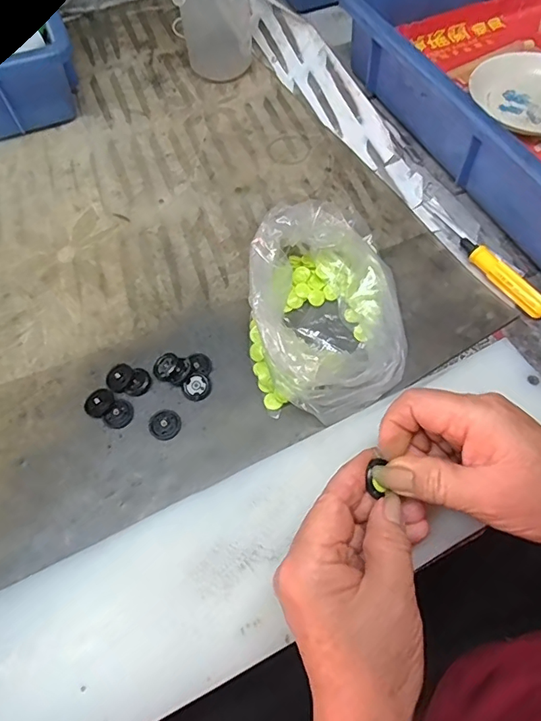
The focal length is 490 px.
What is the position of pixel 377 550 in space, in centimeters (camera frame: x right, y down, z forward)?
(4.9, 8.7, 23.0)

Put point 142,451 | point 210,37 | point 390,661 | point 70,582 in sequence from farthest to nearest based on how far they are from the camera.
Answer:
point 210,37 > point 142,451 > point 70,582 > point 390,661

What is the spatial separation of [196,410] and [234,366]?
42 mm

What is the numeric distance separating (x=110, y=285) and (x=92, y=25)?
0.354 meters

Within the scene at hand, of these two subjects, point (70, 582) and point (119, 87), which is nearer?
point (70, 582)

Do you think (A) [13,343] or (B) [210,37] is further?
(B) [210,37]

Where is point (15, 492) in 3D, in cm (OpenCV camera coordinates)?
(-16.0, 8.3, 31.2)

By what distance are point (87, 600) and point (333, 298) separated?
250mm

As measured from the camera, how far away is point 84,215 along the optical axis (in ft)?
1.357

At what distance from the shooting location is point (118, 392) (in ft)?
1.111

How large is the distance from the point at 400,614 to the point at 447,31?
0.560 meters

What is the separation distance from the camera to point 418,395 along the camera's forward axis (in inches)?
10.00

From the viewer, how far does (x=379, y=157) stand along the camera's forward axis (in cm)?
43.2

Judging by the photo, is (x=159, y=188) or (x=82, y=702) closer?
(x=82, y=702)

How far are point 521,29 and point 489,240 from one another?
0.304 meters

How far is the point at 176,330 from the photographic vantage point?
0.364 meters

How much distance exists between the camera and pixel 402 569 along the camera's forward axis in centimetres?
22.6

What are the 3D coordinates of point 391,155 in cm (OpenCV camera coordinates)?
(10.9, -18.4, 42.9)

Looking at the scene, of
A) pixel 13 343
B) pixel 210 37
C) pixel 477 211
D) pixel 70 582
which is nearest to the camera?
pixel 70 582

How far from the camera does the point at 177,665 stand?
262 millimetres

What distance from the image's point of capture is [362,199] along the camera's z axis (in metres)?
0.417

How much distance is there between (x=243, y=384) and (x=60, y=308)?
15.6cm

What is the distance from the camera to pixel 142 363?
1.147 ft
